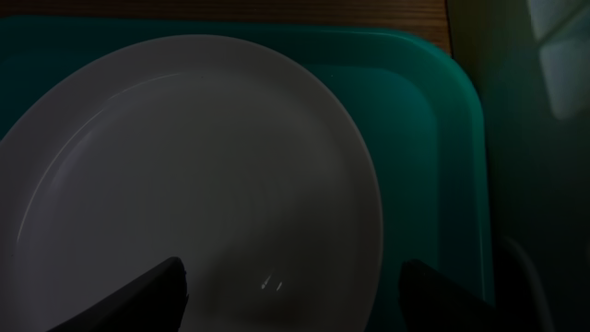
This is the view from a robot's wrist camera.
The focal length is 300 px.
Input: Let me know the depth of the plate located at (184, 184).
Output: 5.9 inches from the camera.
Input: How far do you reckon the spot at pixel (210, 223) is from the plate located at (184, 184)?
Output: Approximately 1.0 inches.
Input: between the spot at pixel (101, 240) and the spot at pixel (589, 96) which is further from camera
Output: The spot at pixel (101, 240) lies farther out.
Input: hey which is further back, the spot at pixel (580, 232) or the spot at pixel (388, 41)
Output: The spot at pixel (388, 41) sits farther back.
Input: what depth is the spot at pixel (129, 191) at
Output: Its depth is about 5.9 inches.
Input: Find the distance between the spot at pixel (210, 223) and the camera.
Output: The camera is 5.6 inches from the spot at pixel (210, 223).
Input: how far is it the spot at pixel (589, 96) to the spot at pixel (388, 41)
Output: Roughly 3.5 inches in a straight line.
